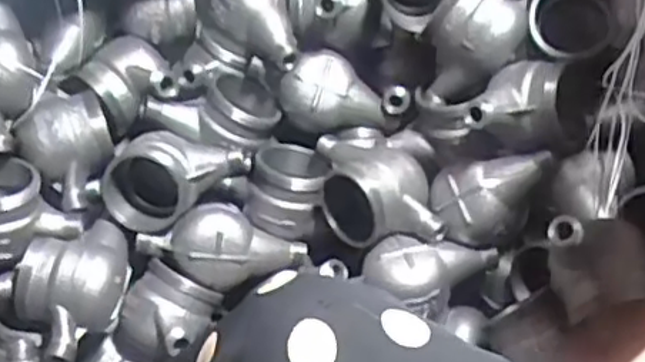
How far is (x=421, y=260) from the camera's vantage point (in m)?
0.754

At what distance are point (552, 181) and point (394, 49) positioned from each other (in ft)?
0.678

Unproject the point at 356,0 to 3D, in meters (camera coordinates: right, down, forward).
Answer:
(0.035, -0.185, 0.851)

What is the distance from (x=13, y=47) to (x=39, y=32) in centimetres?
6.6

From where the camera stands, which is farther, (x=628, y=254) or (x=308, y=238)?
(x=308, y=238)

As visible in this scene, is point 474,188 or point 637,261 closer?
point 637,261

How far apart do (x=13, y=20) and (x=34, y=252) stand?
206 millimetres

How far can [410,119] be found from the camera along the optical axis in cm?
83.9

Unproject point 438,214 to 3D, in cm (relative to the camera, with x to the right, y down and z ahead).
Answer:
(11.1, 3.2, 78.0)

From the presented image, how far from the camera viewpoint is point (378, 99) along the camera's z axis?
846 mm

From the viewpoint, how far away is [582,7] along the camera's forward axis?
2.576 feet

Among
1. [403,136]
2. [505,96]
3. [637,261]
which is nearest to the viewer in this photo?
[637,261]

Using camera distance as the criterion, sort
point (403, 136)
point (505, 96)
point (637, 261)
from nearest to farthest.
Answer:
1. point (637, 261)
2. point (505, 96)
3. point (403, 136)

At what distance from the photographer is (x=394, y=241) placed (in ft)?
2.543

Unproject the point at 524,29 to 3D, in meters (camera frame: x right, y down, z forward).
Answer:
(0.189, -0.142, 0.767)

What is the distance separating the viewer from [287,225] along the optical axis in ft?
2.692

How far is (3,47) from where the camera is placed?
28.15 inches

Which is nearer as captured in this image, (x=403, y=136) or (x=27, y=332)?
(x=27, y=332)

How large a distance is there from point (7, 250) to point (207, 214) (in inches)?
7.00

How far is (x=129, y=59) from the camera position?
0.814m

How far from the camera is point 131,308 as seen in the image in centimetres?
76.9

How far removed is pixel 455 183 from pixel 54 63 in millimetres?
399

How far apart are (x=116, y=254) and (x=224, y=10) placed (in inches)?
10.39
